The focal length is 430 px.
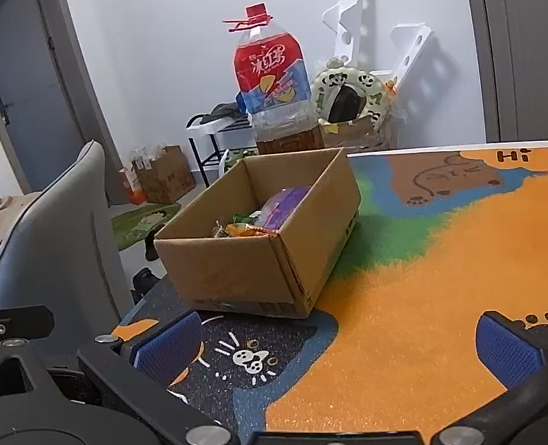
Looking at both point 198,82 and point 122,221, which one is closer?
point 198,82

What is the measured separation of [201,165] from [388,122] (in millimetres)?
1202

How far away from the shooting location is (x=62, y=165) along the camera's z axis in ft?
9.833

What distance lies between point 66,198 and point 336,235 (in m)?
0.428

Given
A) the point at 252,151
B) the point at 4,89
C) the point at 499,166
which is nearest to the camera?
the point at 499,166

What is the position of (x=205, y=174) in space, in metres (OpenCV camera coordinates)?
(-0.427, -0.296, 2.639)

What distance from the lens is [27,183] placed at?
233.8 cm

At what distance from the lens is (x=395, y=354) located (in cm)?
34.8

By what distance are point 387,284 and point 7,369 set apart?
395 mm

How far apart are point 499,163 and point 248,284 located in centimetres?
42.3

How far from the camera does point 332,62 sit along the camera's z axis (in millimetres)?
1749

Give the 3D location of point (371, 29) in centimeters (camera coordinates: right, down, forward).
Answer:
(44.9, -93.6, 190.6)

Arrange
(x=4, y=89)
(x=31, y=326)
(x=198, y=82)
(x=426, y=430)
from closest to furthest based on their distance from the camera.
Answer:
(x=31, y=326)
(x=426, y=430)
(x=198, y=82)
(x=4, y=89)

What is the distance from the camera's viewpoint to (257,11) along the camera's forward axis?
604 millimetres

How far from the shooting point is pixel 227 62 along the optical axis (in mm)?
2347

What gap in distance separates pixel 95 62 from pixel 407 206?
2.802 m

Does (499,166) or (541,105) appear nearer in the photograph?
(499,166)

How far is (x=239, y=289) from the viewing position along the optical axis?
42.3 centimetres

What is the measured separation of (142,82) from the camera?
2.689m

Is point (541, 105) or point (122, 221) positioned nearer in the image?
point (541, 105)

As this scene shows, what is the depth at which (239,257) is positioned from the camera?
1.298ft

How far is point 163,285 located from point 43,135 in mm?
2939

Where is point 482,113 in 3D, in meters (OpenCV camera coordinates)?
(1.008, -0.537, 1.887)
